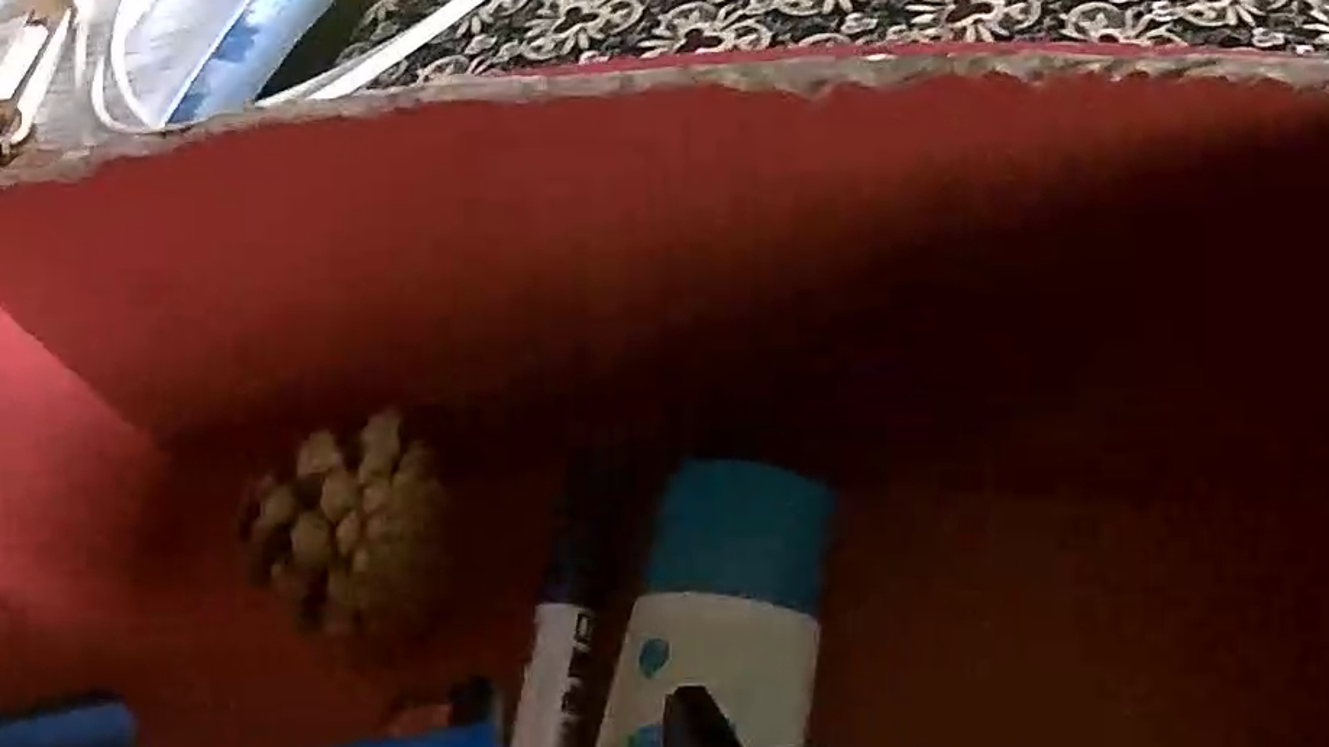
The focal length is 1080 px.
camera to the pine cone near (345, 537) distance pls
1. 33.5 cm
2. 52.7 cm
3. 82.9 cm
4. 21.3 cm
4
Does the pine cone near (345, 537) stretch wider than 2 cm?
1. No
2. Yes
2
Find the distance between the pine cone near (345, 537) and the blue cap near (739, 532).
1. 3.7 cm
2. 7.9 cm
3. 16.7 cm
2
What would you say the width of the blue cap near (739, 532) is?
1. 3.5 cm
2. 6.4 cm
1
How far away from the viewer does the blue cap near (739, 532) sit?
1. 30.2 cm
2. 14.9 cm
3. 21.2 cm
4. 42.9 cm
3
